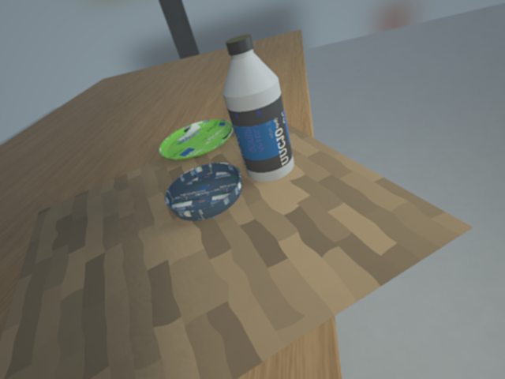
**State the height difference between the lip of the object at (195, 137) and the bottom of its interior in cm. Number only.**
0.9

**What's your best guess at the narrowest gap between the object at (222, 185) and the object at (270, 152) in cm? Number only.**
1.1

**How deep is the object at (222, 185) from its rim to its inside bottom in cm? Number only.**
1.6

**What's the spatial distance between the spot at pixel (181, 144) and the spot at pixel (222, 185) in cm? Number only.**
18.5

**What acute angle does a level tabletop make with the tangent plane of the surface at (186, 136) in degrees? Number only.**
2

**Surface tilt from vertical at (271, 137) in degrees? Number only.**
0

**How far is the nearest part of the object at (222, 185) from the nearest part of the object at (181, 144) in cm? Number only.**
5.1

